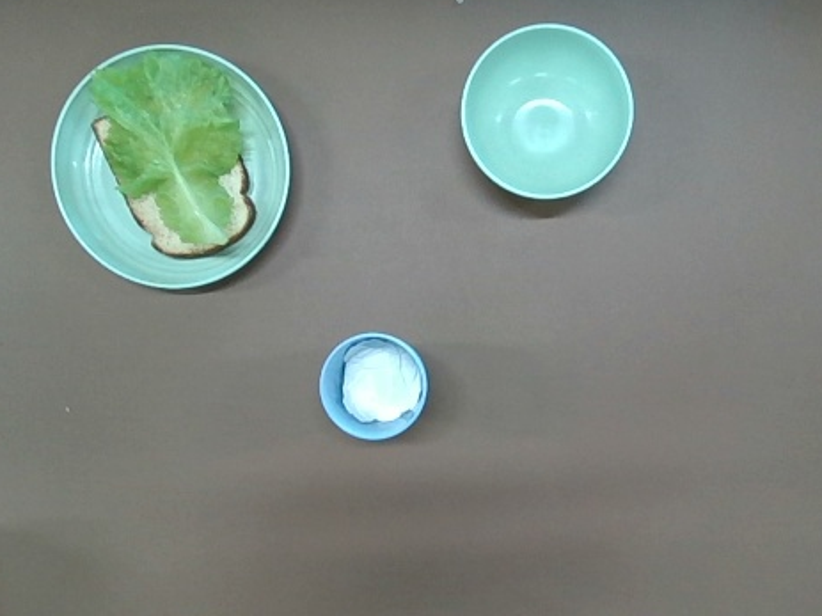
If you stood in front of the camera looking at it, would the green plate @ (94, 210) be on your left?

No

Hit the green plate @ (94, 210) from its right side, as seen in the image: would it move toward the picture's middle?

No

